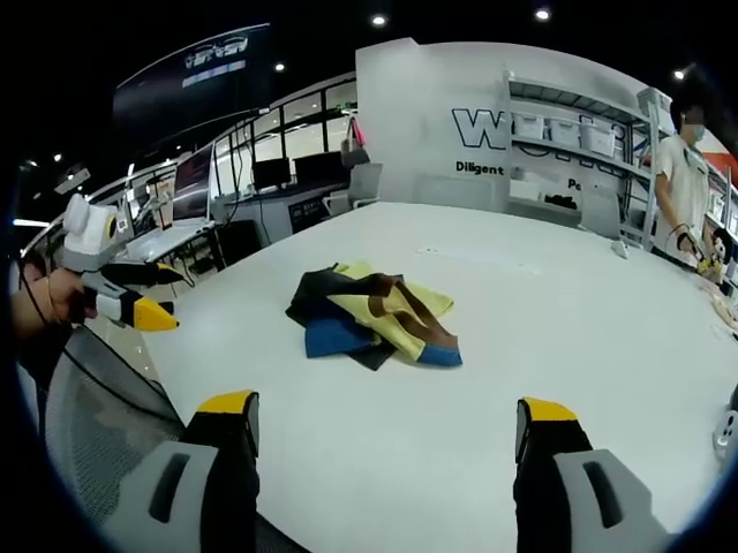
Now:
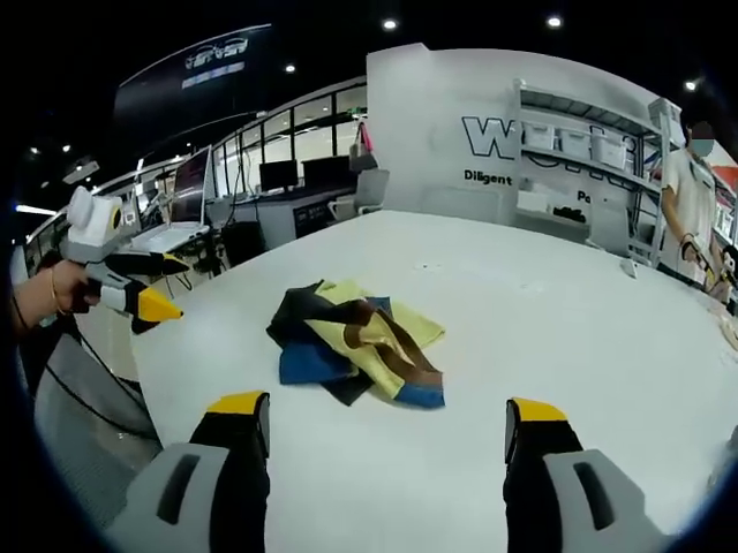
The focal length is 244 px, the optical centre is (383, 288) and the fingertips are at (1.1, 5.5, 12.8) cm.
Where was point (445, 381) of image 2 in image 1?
[460, 344]
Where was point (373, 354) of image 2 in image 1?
[394, 322]
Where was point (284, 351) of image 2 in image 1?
[307, 328]
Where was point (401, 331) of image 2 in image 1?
[417, 302]
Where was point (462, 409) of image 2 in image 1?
[478, 370]
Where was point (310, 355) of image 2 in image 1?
[335, 328]
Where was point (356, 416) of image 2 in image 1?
[381, 381]
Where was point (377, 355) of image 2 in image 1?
[398, 323]
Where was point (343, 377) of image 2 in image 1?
[367, 345]
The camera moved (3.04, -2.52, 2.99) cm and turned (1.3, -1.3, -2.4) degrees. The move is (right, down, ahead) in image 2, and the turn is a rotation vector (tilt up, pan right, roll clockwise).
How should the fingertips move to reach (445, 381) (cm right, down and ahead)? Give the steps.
Match in image 1: (460, 344)
Lens distortion: too large to triangulate
Depth by eye ≈ 26.6 cm
Right of the camera ≈ 7.3 cm
Down from the camera ≈ 11.0 cm
Offset = (right, down, depth) - fingertips = (7.3, 11.0, 26.6) - (1.1, 5.5, 12.8) = (6.2, 5.5, 13.8) cm
Between the fingers? no
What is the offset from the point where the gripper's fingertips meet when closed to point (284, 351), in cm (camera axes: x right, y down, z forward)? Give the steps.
Match in image 1: (307, 328)
Lens distortion: too large to triangulate
Depth by eye ≈ 28.6 cm
Right of the camera ≈ -12.7 cm
Down from the camera ≈ 8.1 cm
Offset = (right, down, depth) - fingertips = (-12.7, 8.1, 28.6) - (1.1, 5.5, 12.8) = (-13.8, 2.6, 15.8) cm
Between the fingers? no
